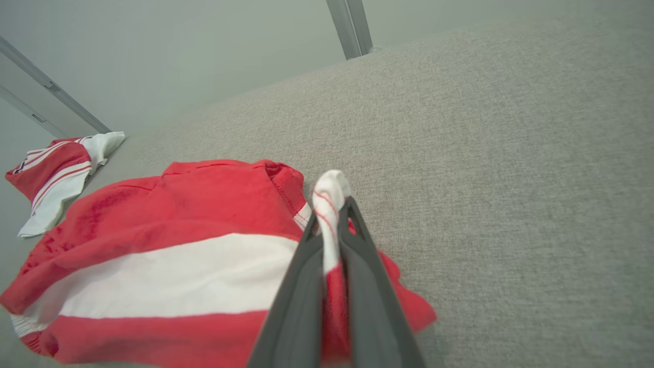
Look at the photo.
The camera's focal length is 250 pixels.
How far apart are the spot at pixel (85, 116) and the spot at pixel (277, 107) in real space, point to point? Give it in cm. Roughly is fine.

I get 93 cm.

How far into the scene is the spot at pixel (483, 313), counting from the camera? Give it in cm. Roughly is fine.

Estimated at 11 cm.

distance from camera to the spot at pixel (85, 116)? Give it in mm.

The camera is 822 mm from the spot at pixel (85, 116).

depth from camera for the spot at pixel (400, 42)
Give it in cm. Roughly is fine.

I'd say 51 cm.

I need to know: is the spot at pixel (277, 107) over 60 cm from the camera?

no

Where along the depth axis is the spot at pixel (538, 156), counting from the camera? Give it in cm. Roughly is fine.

The spot at pixel (538, 156) sits about 14 cm away.

